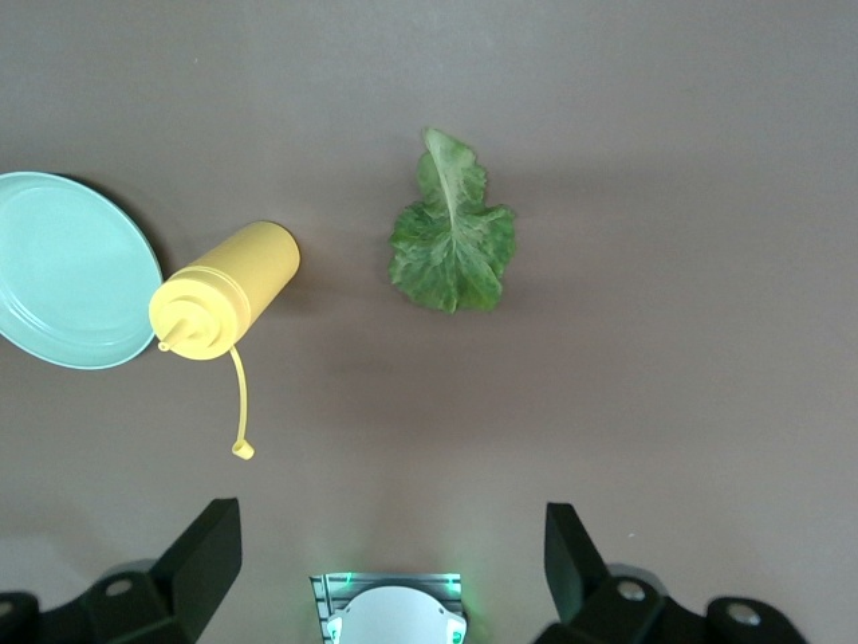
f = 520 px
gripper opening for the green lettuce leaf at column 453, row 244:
10.6 centimeters.
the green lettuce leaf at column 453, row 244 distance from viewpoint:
47.6 centimeters.
